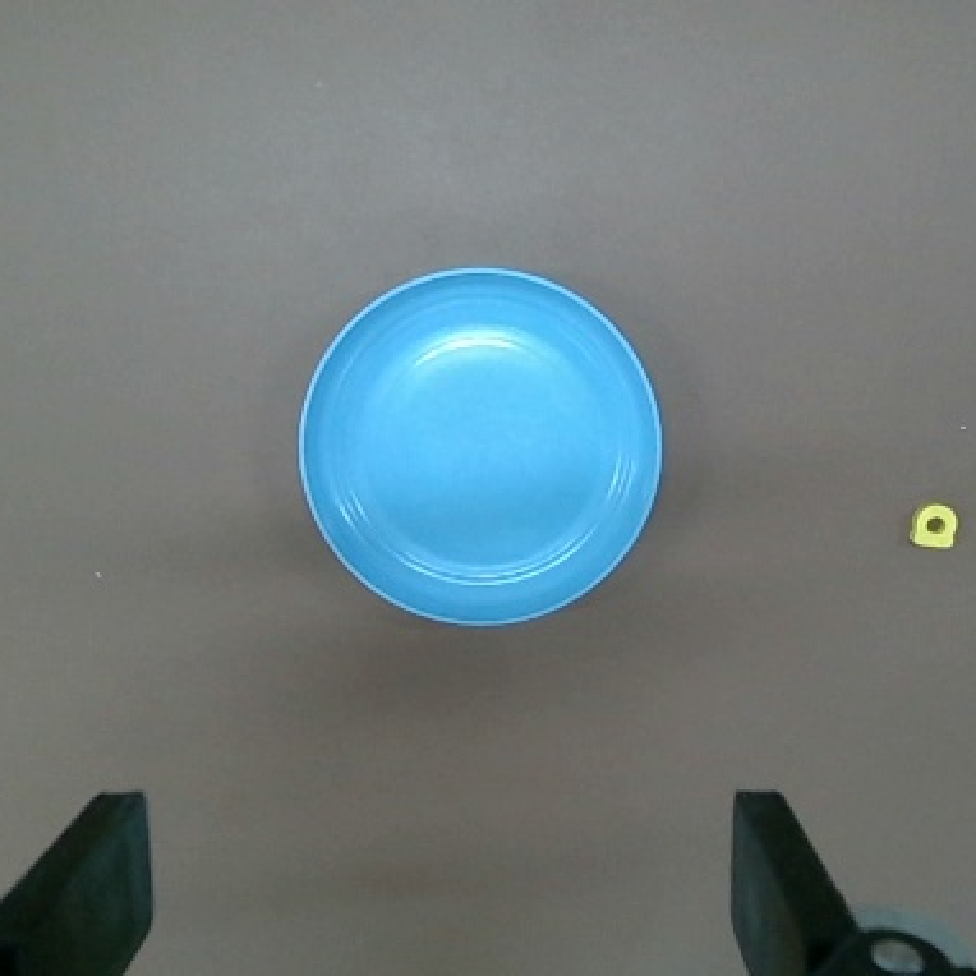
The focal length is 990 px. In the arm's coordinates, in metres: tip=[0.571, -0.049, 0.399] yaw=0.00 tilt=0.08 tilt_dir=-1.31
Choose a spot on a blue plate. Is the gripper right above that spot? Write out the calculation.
Blue plate: pixel (479, 427)
Spot straight below the gripper: (473, 435)
Error right in the picture ≈ 0.003 m
Error up in the picture ≈ 0.005 m
Picture right, in the arm's axes = (cos(yaw), sin(yaw)) = (cos(0.00), sin(0.00)) = (1.000, 0.000)
Picture up, in the arm's axes = (-sin(yaw), cos(yaw)) = (0.000, 1.000)
Move = error right × picture right + error up × picture up = 0.003 × (1.000, 0.000) + 0.005 × (0.000, 1.000) = (0.003, 0.005) m
Target = tip + move = (0.571, -0.049) + (0.003, 0.005) = (0.574, -0.044) m
Distance to move = √(0.003² + 0.005²) = 0.006 m
Lined up (within 0.02 m)? 0.006 < 0.02, so yes
